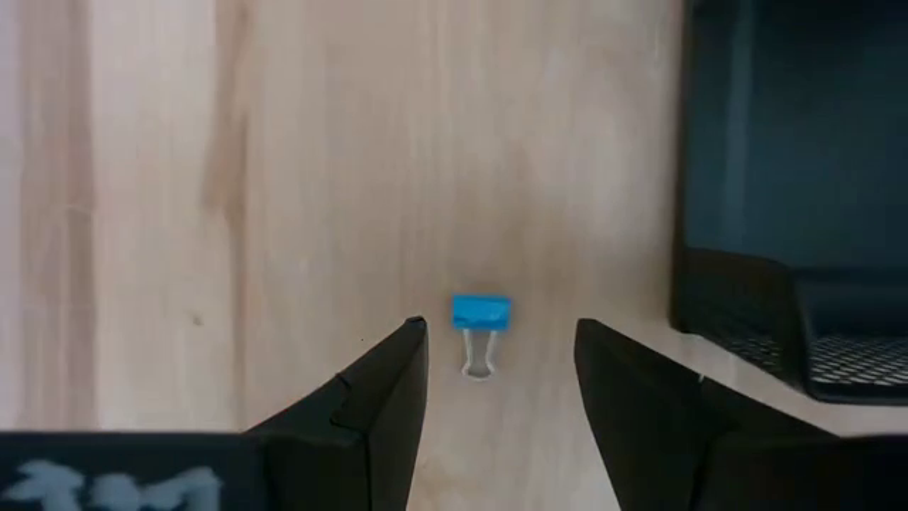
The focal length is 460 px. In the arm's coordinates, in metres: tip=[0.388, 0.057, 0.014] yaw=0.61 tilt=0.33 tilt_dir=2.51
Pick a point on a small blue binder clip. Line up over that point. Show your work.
Small blue binder clip: pixel (480, 315)
Where the gripper would land: (501, 322)
Error right in the picture: about -0.006 m
Error up in the picture: about 0.002 m
Picture right, in the arm's axes = (cos(yaw), sin(yaw)) = (cos(0.61), sin(0.61)) = (0.820, 0.573)
Picture up, in the arm's axes = (-sin(yaw), cos(yaw)) = (-0.573, 0.820)
Move = error right * picture right + error up * picture up = -0.006 * (0.820, 0.573) + 0.002 * (-0.573, 0.820) = (-0.006, -0.002) m
Goal = tip + move = (0.388, 0.057) + (-0.006, -0.002) = (0.382, 0.055) m
Distance to move = sqrt((-0.006)^2 + (-0.002)^2) = 0.006 m
Lined up before moving (within 0.02 m)? 0.006 < 0.02, so yes
